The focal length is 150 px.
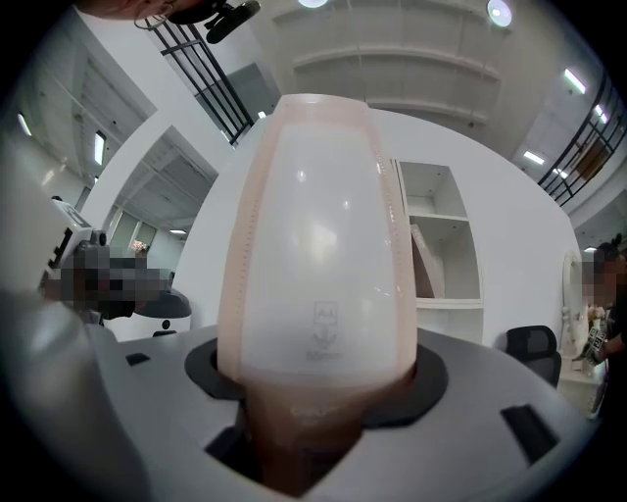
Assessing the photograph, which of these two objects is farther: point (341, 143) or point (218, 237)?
point (218, 237)

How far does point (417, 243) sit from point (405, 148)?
2.820 ft

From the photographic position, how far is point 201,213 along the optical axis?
1.226 metres

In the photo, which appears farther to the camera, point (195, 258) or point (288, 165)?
point (195, 258)

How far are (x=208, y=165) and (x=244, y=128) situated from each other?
1026 millimetres

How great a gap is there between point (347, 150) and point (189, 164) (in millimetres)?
2168

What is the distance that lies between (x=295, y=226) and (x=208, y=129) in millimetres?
2134

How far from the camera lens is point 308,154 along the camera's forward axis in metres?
0.082

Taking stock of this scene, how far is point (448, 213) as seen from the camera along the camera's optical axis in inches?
20.35

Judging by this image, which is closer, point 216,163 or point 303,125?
point 303,125

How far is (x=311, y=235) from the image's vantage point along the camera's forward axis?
0.071m

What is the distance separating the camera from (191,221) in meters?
2.747

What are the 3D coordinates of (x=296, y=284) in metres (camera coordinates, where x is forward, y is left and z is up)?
(0.066, 0.008, -0.016)

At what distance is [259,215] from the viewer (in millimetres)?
74

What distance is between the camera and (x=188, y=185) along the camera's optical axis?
169.1 centimetres

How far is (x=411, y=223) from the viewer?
481mm

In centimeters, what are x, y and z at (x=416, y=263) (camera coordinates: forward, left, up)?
(43.8, -34.0, -4.8)

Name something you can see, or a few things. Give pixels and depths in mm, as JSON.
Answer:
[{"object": "box", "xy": [318, 244], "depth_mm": 70}]
